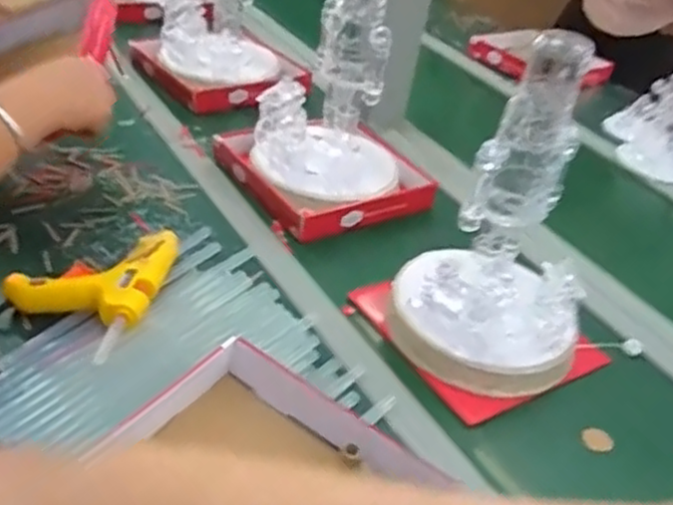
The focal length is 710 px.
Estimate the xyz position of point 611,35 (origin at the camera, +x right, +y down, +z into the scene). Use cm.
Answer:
(62.1, -49.0, 160.7)

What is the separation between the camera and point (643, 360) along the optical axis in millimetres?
818

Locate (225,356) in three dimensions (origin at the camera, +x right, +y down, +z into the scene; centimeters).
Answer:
(-10.0, 9.3, 64.2)

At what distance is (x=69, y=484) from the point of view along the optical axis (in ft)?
0.848

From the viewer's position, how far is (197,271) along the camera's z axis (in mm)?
819

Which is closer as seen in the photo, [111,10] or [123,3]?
[111,10]

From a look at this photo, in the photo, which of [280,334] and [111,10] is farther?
[111,10]

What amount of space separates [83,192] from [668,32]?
132.6cm

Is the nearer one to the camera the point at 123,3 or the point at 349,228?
the point at 349,228

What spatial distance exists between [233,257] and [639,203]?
0.824 meters

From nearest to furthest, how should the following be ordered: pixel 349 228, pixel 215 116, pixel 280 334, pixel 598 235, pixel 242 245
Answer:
pixel 280 334
pixel 242 245
pixel 349 228
pixel 215 116
pixel 598 235

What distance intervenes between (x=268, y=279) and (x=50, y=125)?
276 millimetres

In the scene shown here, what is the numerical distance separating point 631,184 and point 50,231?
99.5 cm

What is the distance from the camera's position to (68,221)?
867 millimetres

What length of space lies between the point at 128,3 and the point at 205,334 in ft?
3.192

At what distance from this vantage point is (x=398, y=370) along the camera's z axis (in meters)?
0.820

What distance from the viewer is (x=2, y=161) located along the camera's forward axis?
0.661m

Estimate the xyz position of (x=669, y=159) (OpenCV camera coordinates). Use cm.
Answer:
(58.3, -16.2, 123.9)

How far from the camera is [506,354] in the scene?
0.725 metres

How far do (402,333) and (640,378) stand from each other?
294 millimetres

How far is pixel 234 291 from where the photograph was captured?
785 mm

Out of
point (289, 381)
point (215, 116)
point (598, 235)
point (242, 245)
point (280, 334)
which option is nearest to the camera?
point (289, 381)

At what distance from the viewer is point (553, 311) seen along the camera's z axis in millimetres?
723
